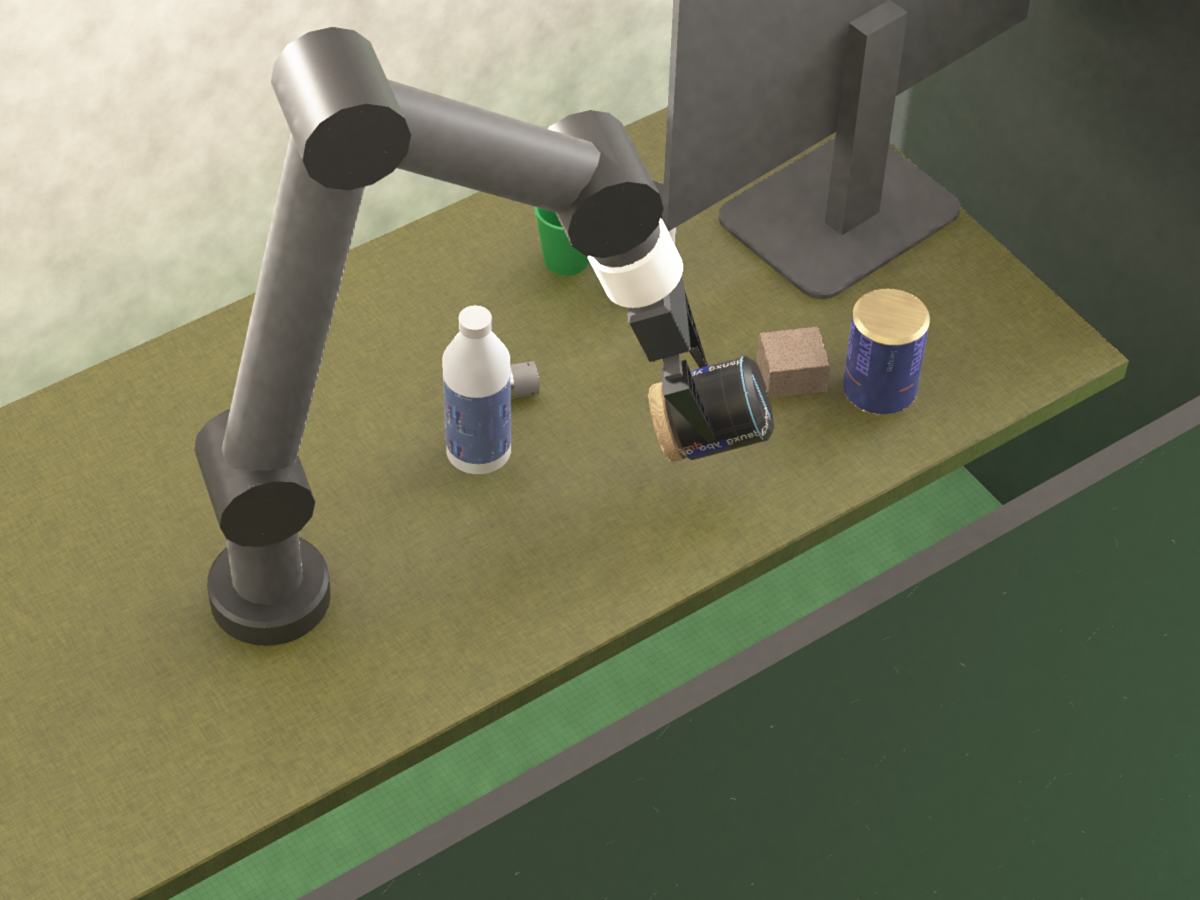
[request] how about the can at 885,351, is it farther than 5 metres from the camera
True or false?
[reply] false
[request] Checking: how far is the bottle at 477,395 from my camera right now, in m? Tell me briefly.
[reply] Somewhere near 2.35 metres.
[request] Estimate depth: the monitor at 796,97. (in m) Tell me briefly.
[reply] It's about 2.47 metres away.
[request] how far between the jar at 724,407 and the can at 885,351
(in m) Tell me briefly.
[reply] It's about 0.20 metres.
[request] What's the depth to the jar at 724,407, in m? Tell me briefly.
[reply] Depth: 2.30 metres.
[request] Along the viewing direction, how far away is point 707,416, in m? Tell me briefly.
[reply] It's roughly 2.29 metres from the lens.
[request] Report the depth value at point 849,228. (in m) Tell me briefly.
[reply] About 2.64 metres.
